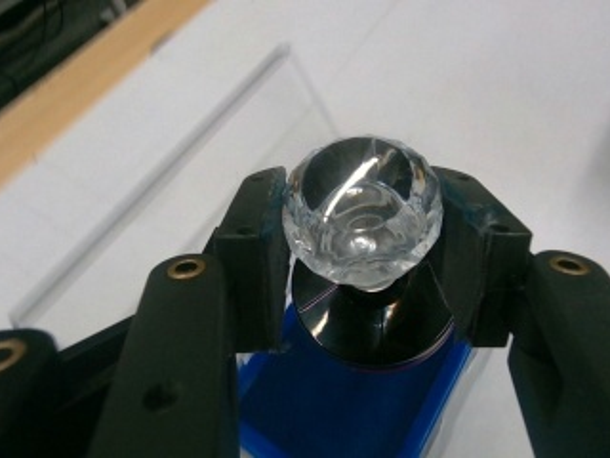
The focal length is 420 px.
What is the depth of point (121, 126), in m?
0.291
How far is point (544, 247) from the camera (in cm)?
21.0
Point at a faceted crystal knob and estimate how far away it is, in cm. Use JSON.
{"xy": [361, 212], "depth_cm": 9.3}
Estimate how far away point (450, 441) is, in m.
0.172
